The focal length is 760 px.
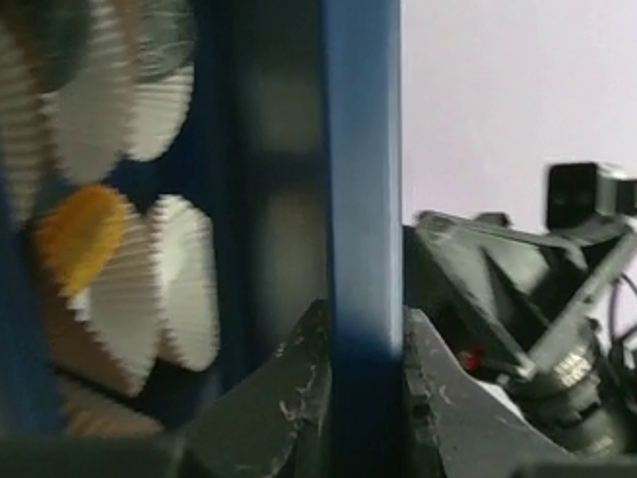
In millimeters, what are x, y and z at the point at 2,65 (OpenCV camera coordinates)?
(-95, -53, 237)

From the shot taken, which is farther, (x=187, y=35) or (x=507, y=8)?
(x=507, y=8)

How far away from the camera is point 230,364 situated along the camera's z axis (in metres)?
0.358

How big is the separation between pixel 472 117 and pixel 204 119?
0.387 metres

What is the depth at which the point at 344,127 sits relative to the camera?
10.8 cm

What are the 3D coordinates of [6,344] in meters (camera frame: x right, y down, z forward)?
(-0.076, 0.026, 0.194)

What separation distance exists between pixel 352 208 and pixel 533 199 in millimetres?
623

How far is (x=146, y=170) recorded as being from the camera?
35.9cm

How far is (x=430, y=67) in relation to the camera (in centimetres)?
68.1

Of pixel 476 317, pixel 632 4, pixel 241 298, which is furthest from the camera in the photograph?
pixel 632 4

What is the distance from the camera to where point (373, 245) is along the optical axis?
11.0 centimetres

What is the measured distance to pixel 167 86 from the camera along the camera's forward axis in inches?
13.38

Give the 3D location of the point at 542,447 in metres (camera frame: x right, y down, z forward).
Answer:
(0.025, 0.023, 0.082)

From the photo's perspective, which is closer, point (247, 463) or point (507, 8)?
point (247, 463)

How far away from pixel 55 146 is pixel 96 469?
0.232 metres

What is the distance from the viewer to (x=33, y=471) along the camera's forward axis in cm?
3.4

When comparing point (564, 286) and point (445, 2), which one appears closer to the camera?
point (564, 286)

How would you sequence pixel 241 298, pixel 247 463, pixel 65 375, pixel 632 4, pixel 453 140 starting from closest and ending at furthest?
1. pixel 247 463
2. pixel 65 375
3. pixel 241 298
4. pixel 632 4
5. pixel 453 140

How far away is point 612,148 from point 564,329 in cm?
37.5

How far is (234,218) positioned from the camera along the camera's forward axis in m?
0.354

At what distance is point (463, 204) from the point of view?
71.5cm

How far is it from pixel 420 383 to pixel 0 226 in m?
0.124
